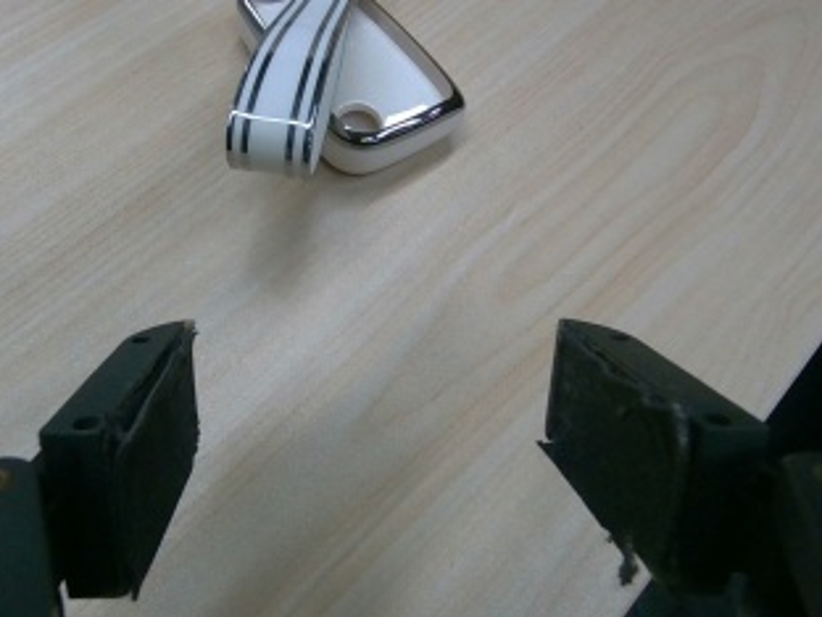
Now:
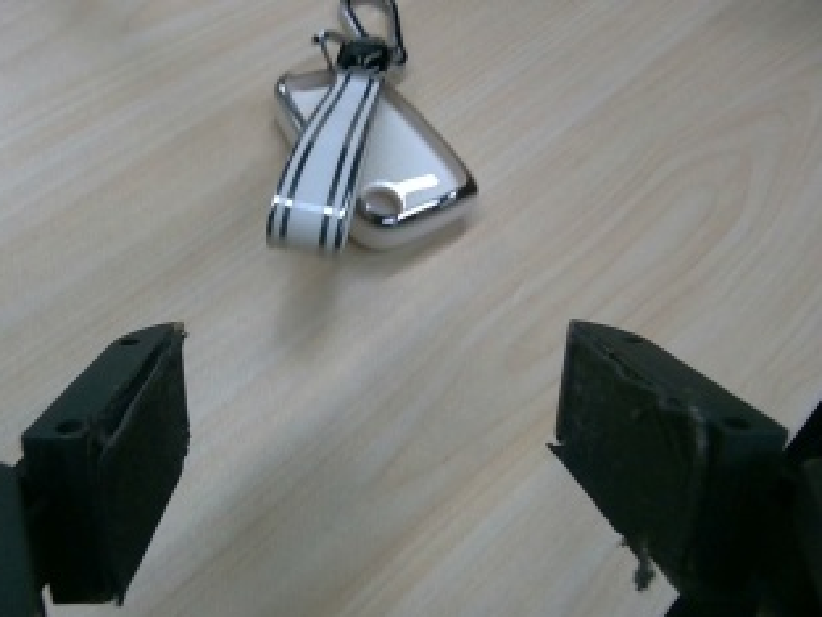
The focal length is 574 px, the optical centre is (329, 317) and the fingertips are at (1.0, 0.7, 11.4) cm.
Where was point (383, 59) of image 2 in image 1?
out of view
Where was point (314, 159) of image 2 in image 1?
[276, 69]
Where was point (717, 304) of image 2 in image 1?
[728, 221]
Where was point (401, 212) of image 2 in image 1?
[381, 130]
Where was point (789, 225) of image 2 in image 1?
[804, 134]
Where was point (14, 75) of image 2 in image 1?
out of view
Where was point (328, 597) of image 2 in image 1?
[311, 546]
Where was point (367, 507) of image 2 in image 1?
[352, 449]
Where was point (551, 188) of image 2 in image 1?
[546, 102]
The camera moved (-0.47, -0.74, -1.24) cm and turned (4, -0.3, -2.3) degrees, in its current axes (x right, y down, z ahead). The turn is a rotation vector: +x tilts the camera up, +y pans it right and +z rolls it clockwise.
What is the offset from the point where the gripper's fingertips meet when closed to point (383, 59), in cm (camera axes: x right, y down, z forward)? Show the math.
Match in image 1: out of view, so can't triangulate
Estimated depth ≈ 17.5 cm
Right of the camera = (x - centre x) × depth / focal length = (383 - 329) × 17.5 / 574 = 1.6 cm
Down from the camera = (y - centre y) × depth / focal length = (59 - 317) × 17.5 / 574 = -7.9 cm
From the fingertips = (right, down, depth) - fingertips = (1.6, -7.9, 17.5) - (1.0, 0.7, 11.4) = (0.6, -8.6, 6.1) cm
If I closed now, would that point be between the fingertips? no
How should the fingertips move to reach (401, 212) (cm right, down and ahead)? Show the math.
Match in image 1: (381, 130)
Lens distortion: small
With the camera's turn undone = (381, 130) rotated by (-4, 0.3, 2.3) degrees = (390, 176)
Disparity in y = 176 - 212 = -36 px
Pixels from centre = 176 - 317 = -141 px
Depth = (focal length × move down - pixels from centre × move ahead) / disparity = (574 × (-0.74) - (-141) × (-1.24)) / (-36) = (-424.76 - 174.84) / (-36) = -599.6 / (-36) = 16.7 cm
Right of the camera = (x - centre x) × depth / focal length = (401 - 329) × 16.7 / 574 = 2.1 cm
Down from the camera = (y - centre y) × depth / focal length = (212 - 317) × 16.7 / 574 = -3.1 cm
From the fingertips = (right, down, depth) - fingertips = (2.1, -3.1, 16.7) - (1.0, 0.7, 11.4) = (1.1, -3.8, 5.3) cm
If I closed now, would that point be between the fingertips? no
